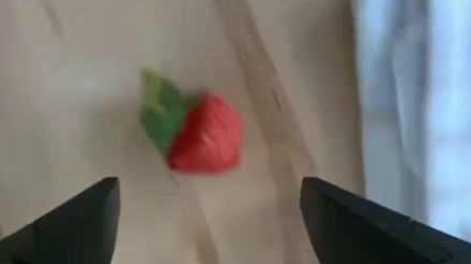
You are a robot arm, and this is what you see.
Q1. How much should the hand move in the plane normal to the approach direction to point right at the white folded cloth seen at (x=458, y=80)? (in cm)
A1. 8.6 right / 3.0 up

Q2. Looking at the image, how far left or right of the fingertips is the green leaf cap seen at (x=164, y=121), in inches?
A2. 0.8 left

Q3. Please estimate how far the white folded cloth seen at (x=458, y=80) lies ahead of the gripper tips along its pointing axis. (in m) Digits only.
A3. 0.026

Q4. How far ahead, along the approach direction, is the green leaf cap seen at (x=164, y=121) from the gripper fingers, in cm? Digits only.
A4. 3.4

